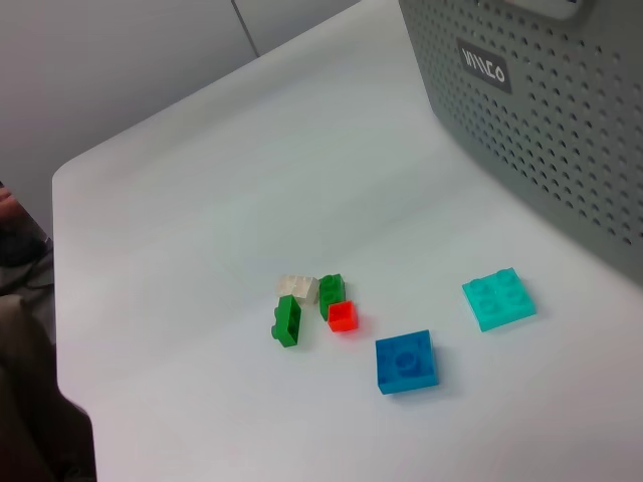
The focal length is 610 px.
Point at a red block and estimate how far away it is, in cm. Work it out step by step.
Pixel: (343, 313)
Edge pixels: (342, 302), (342, 330)
Size in the image = 330 - 302 = 28 px
True size: about 1.8 cm
Depth = focal length * true size / size in the image = 610 * 1.8 / 28 = 39.2 cm
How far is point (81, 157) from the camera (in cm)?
75.4
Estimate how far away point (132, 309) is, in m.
0.488
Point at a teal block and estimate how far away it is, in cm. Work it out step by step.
Pixel: (498, 298)
Edge pixels: (472, 308), (525, 289)
Size in the image = sqrt((525 - 472)^2 + (308 - 289)^2) = 56 px
True size: about 3.1 cm
Depth = focal length * true size / size in the image = 610 * 3.1 / 56 = 33.8 cm
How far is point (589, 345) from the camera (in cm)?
32.1
